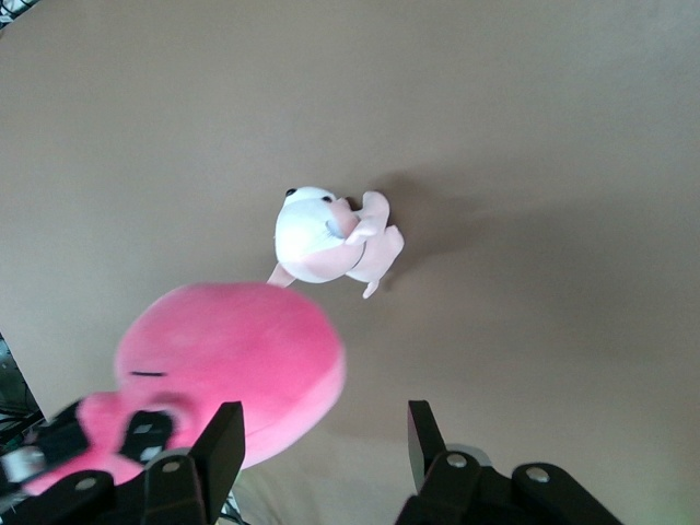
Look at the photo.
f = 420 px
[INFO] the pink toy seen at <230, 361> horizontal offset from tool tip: left: 5 centimeters
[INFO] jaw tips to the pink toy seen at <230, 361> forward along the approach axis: 6 centimeters
